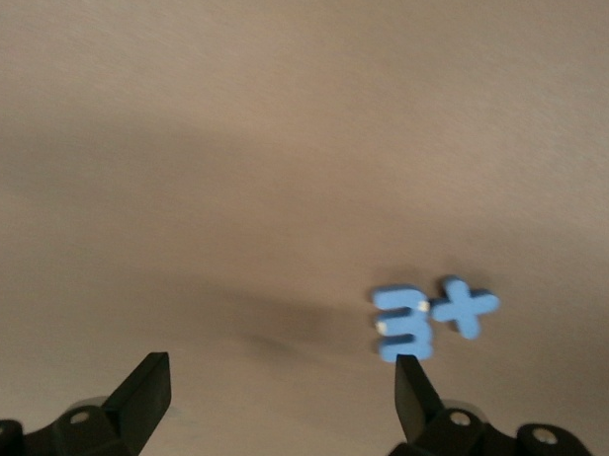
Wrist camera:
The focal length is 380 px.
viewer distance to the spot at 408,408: 12.8 cm
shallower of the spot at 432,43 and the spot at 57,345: The spot at 432,43
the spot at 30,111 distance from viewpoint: 17.8 cm
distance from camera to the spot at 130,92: 17.4 cm
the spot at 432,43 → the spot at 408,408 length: 14.4 cm
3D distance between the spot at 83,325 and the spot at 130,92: 12.2 cm
